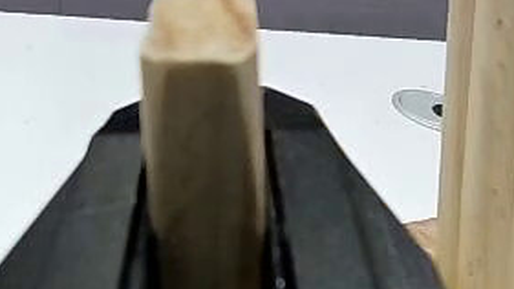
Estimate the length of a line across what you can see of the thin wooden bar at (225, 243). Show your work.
True size ~ 1.3 cm
Edge pixels: (158, 247), (264, 242)
Size in the image = sqrt((264 - 158)**2 + (247 - 242)**2) = 106 px
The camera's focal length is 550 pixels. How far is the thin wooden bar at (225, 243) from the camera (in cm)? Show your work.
Distance = focal length * true size / size in the image = 550 * 1.3 / 106 = 6.7 cm
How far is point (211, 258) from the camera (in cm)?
6.6
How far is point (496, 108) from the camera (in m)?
0.138
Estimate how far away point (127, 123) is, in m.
0.080
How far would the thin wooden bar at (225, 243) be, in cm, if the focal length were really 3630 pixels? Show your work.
Distance = focal length * true size / size in the image = 3630 * 1.3 / 106 = 44.5 cm
